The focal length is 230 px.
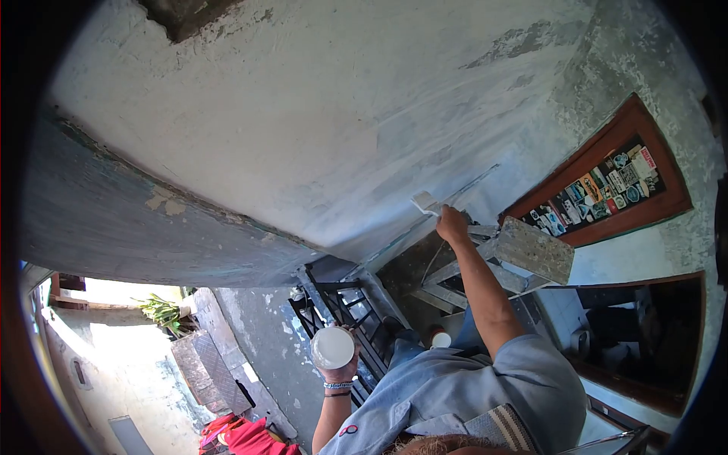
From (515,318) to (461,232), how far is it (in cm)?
24.4

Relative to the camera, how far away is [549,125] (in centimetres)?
72.2

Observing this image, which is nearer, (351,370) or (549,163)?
(351,370)

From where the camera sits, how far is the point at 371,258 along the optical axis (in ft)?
4.251

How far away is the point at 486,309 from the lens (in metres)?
0.405

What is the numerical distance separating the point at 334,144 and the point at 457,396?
404 mm

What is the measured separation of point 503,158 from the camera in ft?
3.835

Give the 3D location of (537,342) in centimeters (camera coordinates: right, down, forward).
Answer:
(22.4, 15.9, 23.9)

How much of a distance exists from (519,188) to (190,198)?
150.6 centimetres

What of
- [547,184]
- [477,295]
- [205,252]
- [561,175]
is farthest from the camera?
[547,184]

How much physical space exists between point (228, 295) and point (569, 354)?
3668 mm

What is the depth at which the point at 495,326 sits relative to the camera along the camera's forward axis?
1.191ft

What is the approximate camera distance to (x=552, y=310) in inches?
67.69

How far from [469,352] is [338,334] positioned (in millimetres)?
342

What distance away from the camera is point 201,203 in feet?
0.753

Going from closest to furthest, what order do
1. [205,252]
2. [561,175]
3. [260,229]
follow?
[205,252]
[260,229]
[561,175]

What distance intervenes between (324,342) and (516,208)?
1.437 metres

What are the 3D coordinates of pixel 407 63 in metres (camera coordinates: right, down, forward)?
(0.042, -0.230, 0.263)

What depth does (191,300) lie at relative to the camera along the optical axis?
74.71 inches

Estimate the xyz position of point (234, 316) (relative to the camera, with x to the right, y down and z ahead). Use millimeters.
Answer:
(-1499, 911, 1992)

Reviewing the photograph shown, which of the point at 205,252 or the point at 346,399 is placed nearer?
the point at 205,252

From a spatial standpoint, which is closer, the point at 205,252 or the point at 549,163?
the point at 205,252

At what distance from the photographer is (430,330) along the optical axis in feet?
6.263
